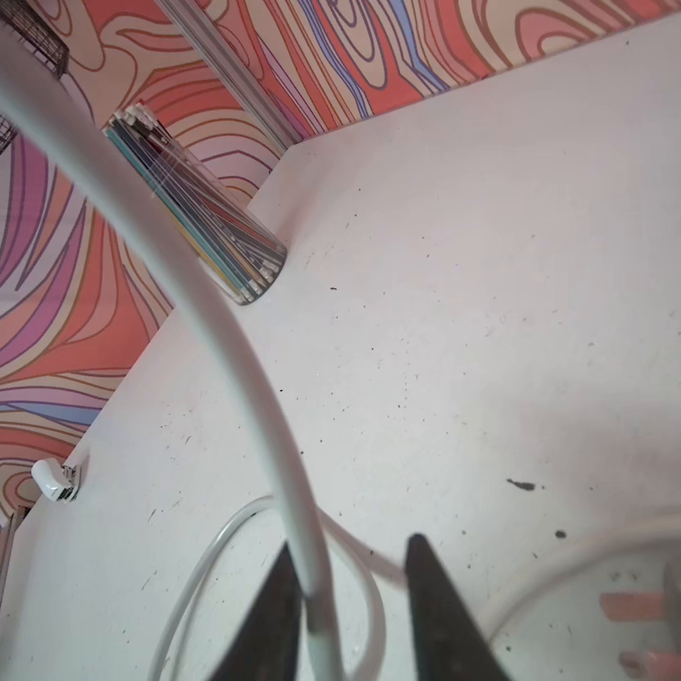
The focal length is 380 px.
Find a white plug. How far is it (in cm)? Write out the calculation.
Position in the image: (58, 478)
Endpoints: (54, 458), (54, 500)
Size in the image = 500 - 458 = 42 px
Actual size ~ 4.8 cm
Distance from the camera = focal length * actual size / size in the image = 380 * 4.8 / 42 = 43.4 cm
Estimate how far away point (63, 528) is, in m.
0.437
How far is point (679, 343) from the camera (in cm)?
15.0
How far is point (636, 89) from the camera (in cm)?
23.2
